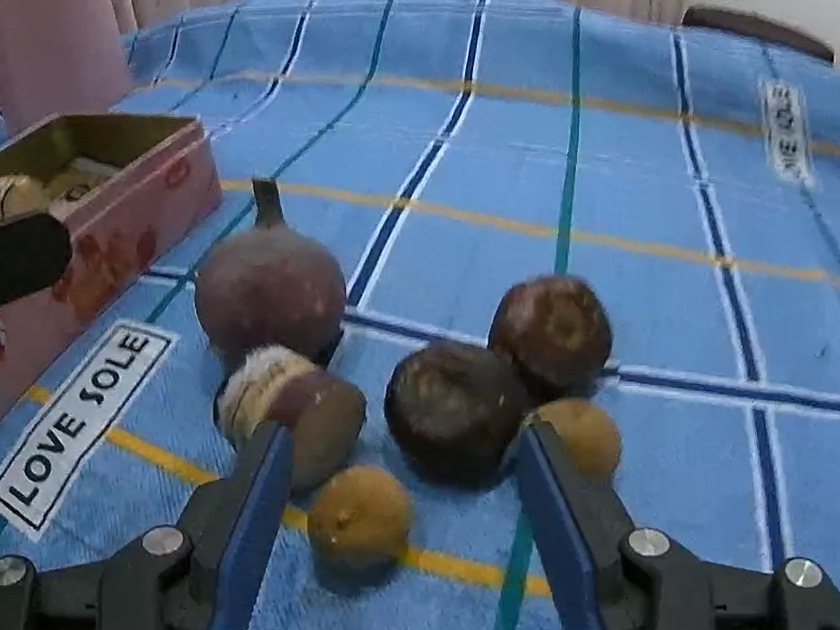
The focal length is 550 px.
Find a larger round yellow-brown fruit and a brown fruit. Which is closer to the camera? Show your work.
Larger round yellow-brown fruit: pixel (361, 514), depth ≈ 12.4 cm
Brown fruit: pixel (551, 324), depth ≈ 16.6 cm
Comparison: 12.4 < 16.6
Closer to the camera: larger round yellow-brown fruit
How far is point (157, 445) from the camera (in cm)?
16.2
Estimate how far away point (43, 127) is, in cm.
29.6
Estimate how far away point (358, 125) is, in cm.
34.4
